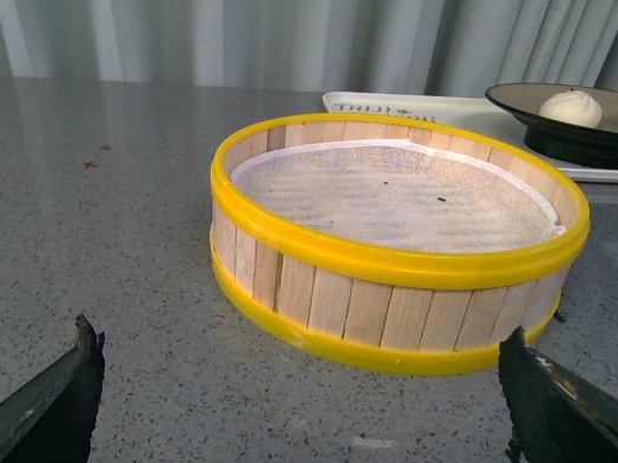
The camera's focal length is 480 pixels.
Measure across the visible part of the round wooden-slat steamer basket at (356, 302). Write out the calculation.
Real span ≈ 18.0 cm
Edge pixels: (214, 213), (564, 275)
Span in pixels = √((564 − 214)² + (275 − 213)²) = 355 px
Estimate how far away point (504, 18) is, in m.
0.664
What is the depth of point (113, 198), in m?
0.385
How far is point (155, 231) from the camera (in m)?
0.341
